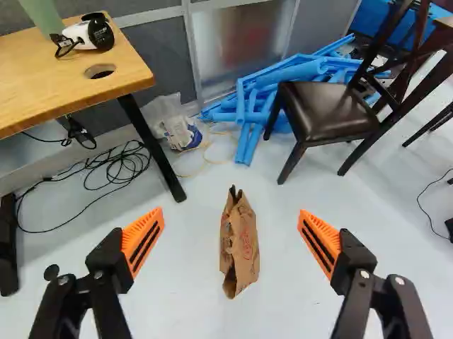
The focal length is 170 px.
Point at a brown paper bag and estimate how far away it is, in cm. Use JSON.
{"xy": [239, 251], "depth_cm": 61.2}
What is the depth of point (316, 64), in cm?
72.0
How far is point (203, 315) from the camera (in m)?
0.732
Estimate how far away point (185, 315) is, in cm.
73.0
